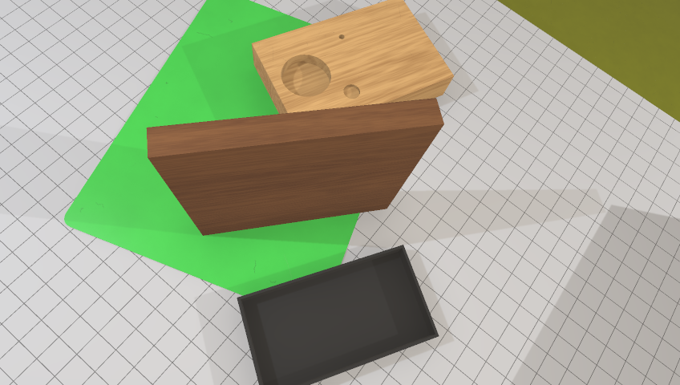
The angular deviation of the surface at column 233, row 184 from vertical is 0 deg.
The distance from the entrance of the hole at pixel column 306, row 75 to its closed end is 0.014 m.
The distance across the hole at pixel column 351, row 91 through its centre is 0.017 m.
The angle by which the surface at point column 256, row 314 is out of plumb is 90 deg.
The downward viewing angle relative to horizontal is 68 deg.
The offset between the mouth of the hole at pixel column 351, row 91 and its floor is 0.004 m.
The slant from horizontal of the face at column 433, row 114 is 0 deg.
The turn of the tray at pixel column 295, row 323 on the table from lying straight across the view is 19 deg.
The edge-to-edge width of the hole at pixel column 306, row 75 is 0.051 m.
